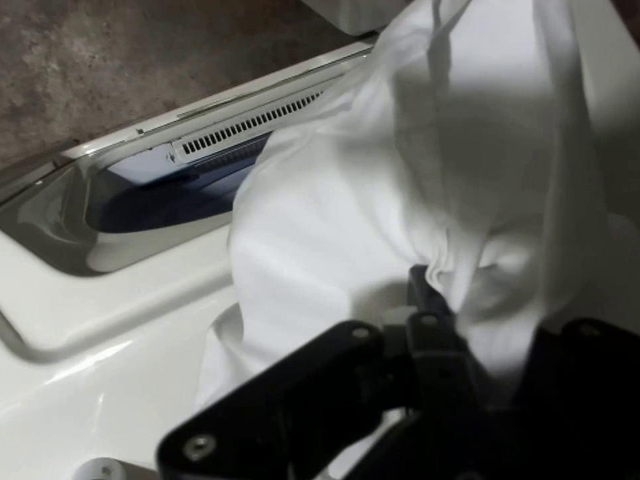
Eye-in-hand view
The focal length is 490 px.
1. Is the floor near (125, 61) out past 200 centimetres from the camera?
no
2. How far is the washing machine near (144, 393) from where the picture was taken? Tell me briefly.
Approximately 39.4 centimetres.
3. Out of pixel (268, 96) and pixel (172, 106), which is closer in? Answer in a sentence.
It looks like pixel (268, 96) is nearer.
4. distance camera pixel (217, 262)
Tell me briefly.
Estimated at 40.4 centimetres.
